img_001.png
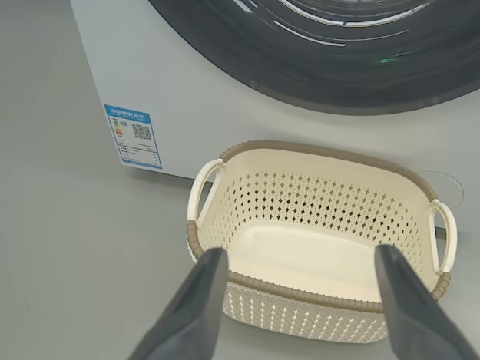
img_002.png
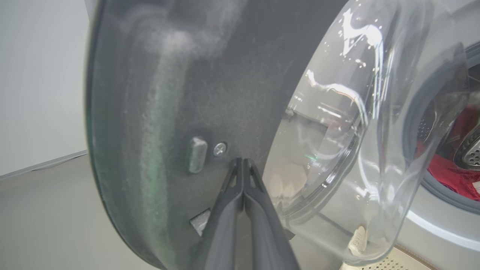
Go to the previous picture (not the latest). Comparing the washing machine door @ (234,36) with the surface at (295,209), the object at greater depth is the surface at (295,209).
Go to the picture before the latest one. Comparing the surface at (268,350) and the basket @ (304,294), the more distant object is the surface at (268,350).
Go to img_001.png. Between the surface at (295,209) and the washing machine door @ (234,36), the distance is 26 cm.
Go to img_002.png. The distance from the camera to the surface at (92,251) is 46 cm.
